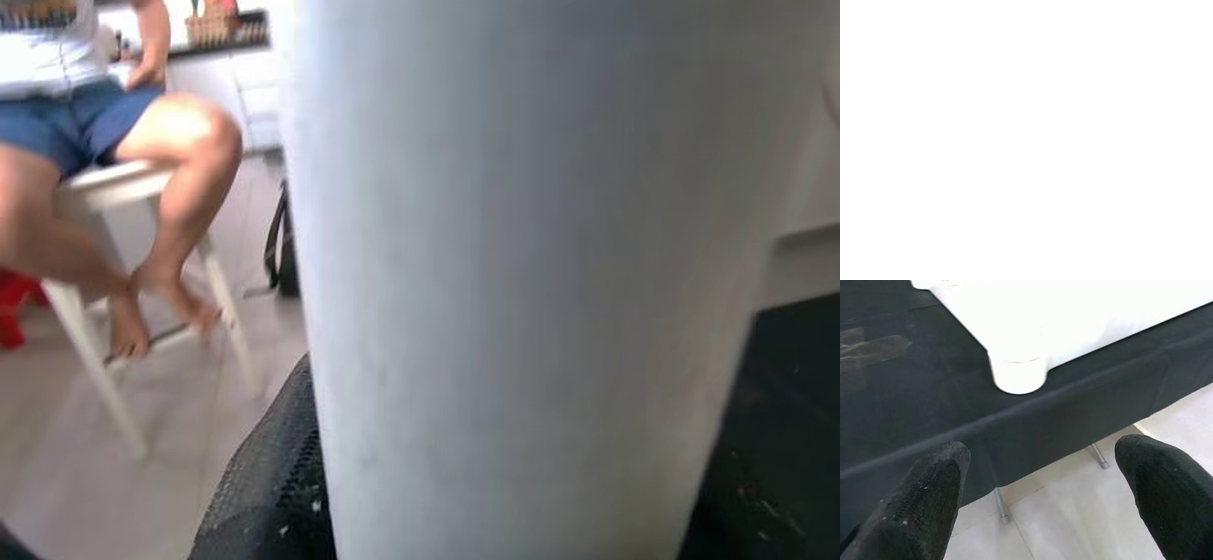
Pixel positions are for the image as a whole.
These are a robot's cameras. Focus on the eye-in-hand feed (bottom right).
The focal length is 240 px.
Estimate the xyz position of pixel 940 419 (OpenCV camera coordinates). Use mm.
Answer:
(-83, -1, 227)

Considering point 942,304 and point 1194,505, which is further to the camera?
point 942,304

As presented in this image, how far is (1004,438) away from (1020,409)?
34 millimetres

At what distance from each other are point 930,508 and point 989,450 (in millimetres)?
177

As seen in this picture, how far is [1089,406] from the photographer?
26.8 centimetres

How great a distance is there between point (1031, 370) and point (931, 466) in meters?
0.169

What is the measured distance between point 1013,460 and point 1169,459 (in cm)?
20.3

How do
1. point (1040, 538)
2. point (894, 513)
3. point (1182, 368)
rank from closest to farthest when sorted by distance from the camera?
point (894, 513) < point (1182, 368) < point (1040, 538)

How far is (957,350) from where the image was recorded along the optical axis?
11.83 inches

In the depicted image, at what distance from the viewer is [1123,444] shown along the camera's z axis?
9.8cm

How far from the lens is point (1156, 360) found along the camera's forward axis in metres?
0.278

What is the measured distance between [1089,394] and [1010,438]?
0.098 meters

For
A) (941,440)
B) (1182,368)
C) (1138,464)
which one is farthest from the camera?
(1182,368)

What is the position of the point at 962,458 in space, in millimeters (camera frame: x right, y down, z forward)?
(-25, 15, 92)

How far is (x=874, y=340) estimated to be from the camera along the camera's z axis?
0.320 meters

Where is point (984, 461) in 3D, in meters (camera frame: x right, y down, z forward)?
(-0.045, 0.043, 0.247)

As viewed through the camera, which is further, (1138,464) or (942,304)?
(942,304)

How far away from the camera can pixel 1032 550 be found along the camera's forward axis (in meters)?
0.812

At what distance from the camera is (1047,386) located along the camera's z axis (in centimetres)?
24.5

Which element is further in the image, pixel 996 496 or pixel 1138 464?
pixel 996 496

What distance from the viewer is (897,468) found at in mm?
206

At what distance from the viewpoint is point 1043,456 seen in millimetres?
282

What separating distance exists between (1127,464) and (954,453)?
2.62 inches
